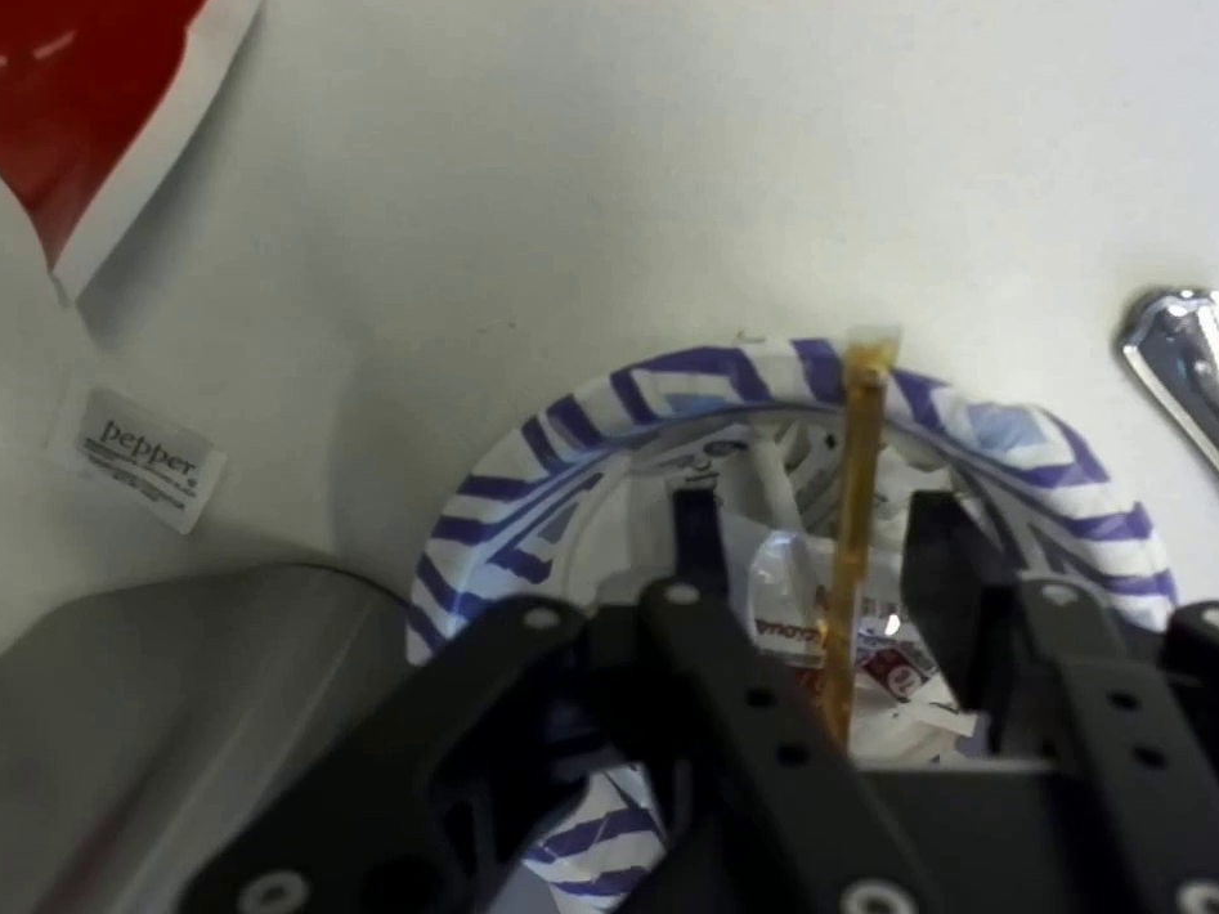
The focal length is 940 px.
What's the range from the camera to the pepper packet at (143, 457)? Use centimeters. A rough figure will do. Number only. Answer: 22
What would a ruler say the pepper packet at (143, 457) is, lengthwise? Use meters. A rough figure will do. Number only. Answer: 0.04
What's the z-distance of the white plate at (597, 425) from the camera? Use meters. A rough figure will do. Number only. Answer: 0.16
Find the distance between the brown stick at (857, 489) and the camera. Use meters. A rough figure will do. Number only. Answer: 0.16
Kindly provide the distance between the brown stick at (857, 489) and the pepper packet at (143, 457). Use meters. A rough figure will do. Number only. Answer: 0.16
